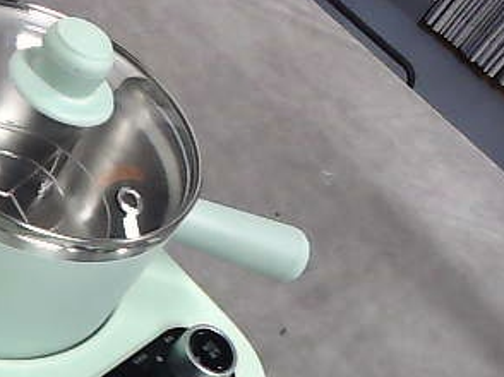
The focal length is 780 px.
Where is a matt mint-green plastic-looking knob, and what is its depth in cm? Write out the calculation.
Pixel: (60, 76)
Opposite edges: (59, 120), (63, 19)
Apparent size = √((63 − 59)² + (120 − 19)²) = 101 px
True size ≈ 4.1 cm
Distance = focal length × true size / apparent size = 780 × 4.1 / 101 = 31.7 cm
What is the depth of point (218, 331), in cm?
41.6
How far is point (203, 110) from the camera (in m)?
0.697
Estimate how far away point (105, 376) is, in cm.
38.8
